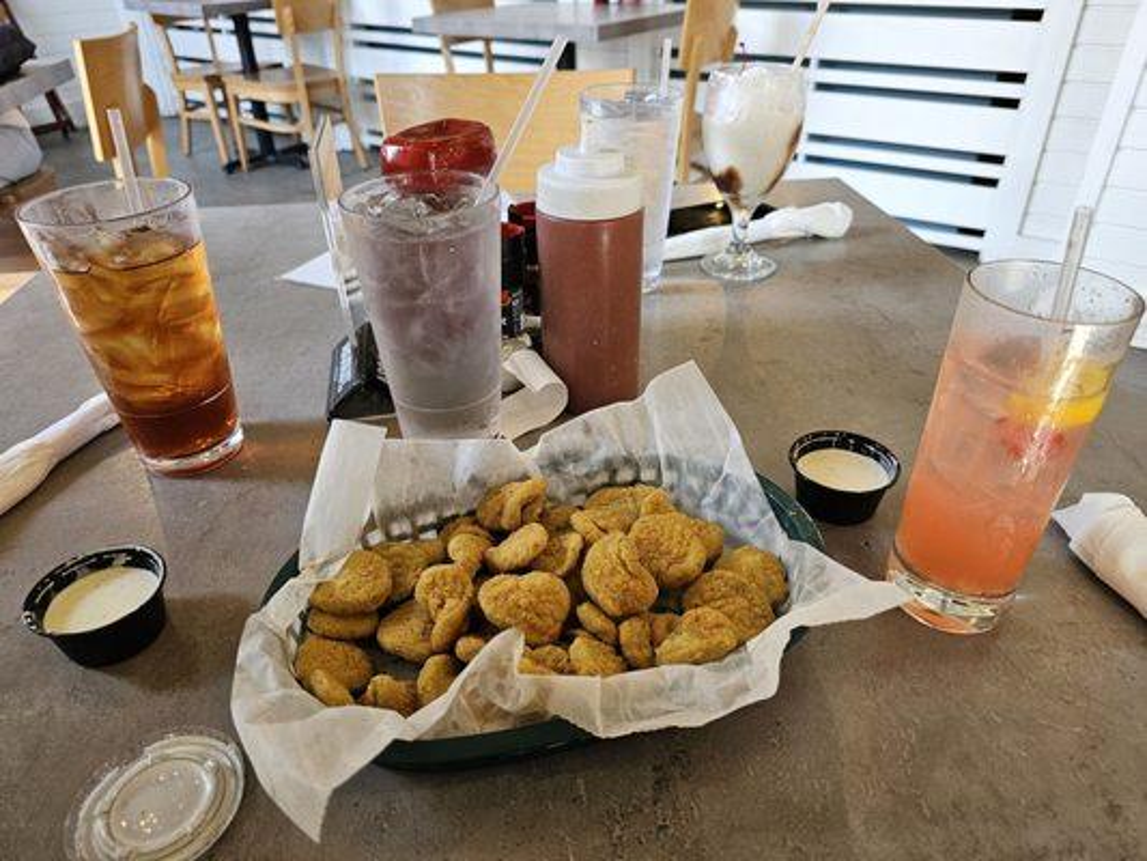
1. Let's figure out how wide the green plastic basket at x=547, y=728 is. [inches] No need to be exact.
5
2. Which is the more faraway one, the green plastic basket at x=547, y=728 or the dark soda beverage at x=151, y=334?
dark soda beverage
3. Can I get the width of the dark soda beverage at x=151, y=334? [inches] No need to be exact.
3
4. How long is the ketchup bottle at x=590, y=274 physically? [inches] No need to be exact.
6
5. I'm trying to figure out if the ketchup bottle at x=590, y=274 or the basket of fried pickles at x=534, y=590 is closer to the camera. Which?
basket of fried pickles
